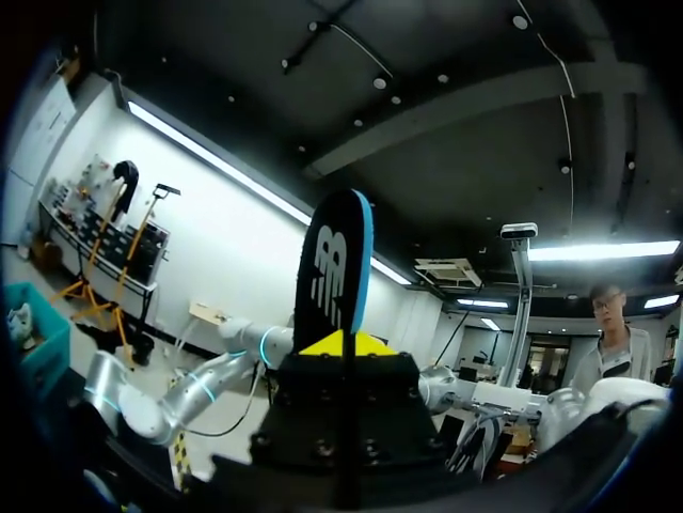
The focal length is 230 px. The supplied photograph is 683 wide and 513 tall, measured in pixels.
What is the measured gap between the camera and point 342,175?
3.44 meters

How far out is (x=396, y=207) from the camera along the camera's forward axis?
12.307 feet

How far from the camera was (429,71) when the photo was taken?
1468mm

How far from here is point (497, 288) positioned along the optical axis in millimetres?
3955

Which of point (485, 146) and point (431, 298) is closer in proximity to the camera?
point (485, 146)

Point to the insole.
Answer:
(332, 262)

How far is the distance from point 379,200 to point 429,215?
89.1 centimetres

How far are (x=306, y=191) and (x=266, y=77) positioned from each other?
1.82m

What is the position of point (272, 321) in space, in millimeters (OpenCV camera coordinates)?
(-1107, 1042, 3154)

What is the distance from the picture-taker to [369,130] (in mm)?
2073

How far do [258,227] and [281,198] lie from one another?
0.57 metres

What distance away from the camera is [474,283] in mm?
3623

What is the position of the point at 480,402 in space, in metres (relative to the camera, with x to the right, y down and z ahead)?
(0.388, 0.433, 0.452)

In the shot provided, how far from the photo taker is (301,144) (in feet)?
10.14

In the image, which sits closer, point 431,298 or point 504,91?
point 504,91

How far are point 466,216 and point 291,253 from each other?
111.88 inches

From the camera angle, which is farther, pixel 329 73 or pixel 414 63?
pixel 329 73

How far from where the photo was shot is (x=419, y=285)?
15.449 feet
